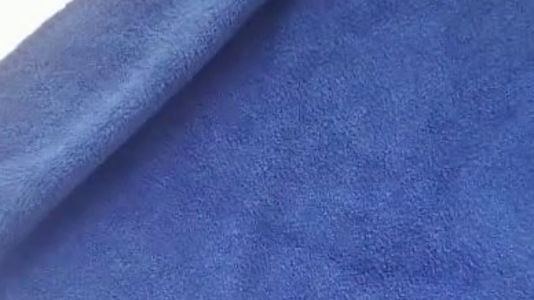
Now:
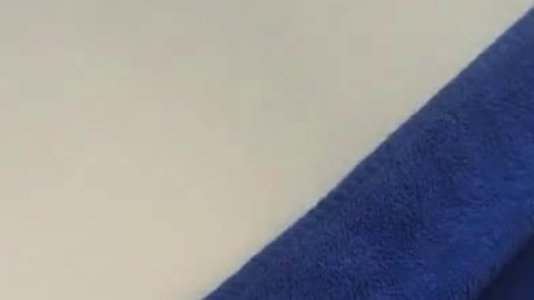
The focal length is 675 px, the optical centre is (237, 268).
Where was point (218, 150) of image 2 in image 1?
out of view
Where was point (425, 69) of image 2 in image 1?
out of view
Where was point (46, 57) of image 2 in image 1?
out of view
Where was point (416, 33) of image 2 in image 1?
out of view
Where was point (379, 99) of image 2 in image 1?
out of view
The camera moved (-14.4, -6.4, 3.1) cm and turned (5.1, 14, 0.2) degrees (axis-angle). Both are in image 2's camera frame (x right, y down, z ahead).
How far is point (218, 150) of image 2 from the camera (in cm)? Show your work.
Same point in image 1: out of view, so can't triangulate
Depth by eye ≈ 22.1 cm
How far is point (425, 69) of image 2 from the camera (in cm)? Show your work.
Same point in image 1: out of view, so can't triangulate
Depth by eye ≈ 23.4 cm
